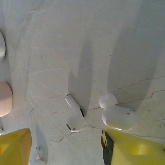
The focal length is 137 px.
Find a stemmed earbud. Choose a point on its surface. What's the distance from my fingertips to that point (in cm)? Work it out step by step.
Where the fingertips would meet: pixel (66, 135), depth ≈ 9.3 cm
Stemmed earbud: pixel (74, 116), depth ≈ 12.0 cm
Ahead = object depth - fingertip depth = 12.0 - 9.3 = 2.7 cm
Right of the fingertips ≈ 0.7 cm
Down from the fingertips ≈ -0.6 cm
Distance = √(ahead² + right² + down²) = √(2.7² + 0.7² + (-0.6)²) = 2.9 cm
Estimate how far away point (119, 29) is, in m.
0.085
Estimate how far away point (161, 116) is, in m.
0.081
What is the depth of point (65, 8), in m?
0.108
